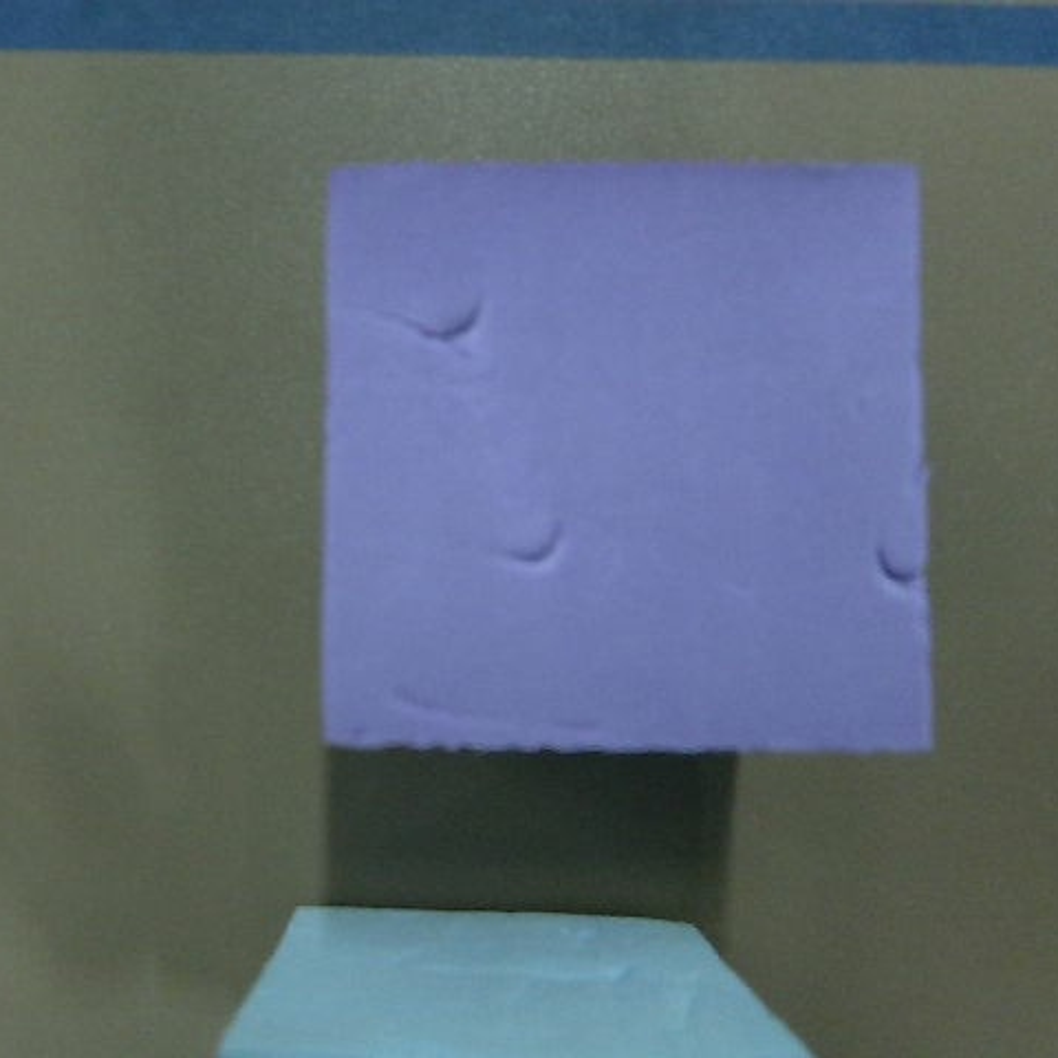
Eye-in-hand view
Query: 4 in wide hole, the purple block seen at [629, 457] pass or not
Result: yes
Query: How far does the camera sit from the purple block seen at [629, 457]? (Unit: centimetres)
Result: The camera is 10.3 cm from the purple block seen at [629, 457].
